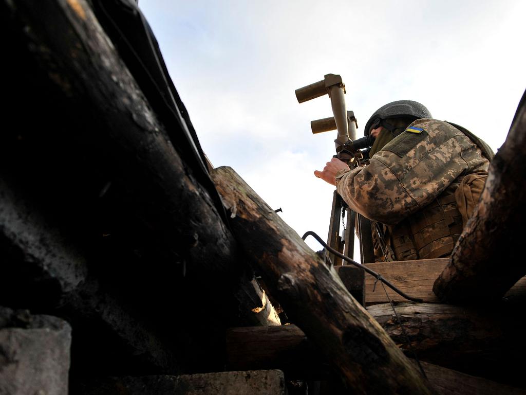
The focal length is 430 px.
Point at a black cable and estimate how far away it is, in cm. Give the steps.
Location: (361, 266)
Edge pixels: (305, 233), (420, 302)
Size in pixels = sqrt((420 - 305)**2 + (302 - 233)**2) = 134 px
True size ~ 47.9 cm
Depth = focal length * true size / size in pixels = 430 * 47.9 / 134 = 153.7 cm
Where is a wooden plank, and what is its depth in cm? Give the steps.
Location: (405, 280)
Edge pixels: (366, 287), (445, 266)
Size in pixels = sqrt((445 - 366)**2 + (287 - 266)**2) = 82 px
True size ~ 33.1 cm
Depth = focal length * true size / size in pixels = 430 * 33.1 / 82 = 173.6 cm
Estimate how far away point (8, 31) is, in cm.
82.2
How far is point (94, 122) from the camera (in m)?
0.923
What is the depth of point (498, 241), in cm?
115.5
